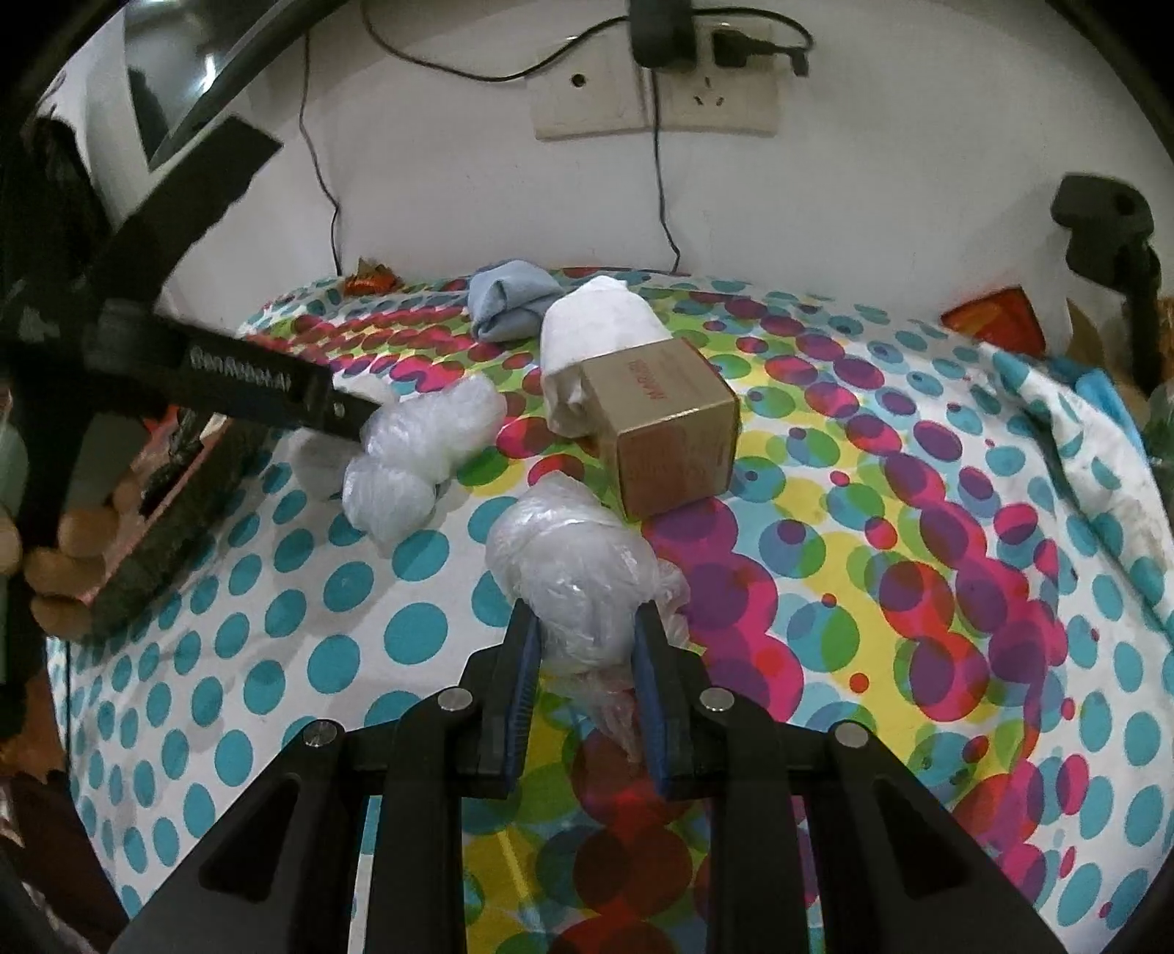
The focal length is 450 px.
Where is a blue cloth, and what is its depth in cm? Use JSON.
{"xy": [511, 296], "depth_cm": 23.0}
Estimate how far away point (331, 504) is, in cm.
19.6
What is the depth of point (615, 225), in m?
0.294
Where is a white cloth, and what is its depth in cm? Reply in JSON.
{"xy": [601, 316], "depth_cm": 17.8}
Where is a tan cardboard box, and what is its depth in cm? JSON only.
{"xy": [662, 412], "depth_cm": 13.4}
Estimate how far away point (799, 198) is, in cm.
22.4
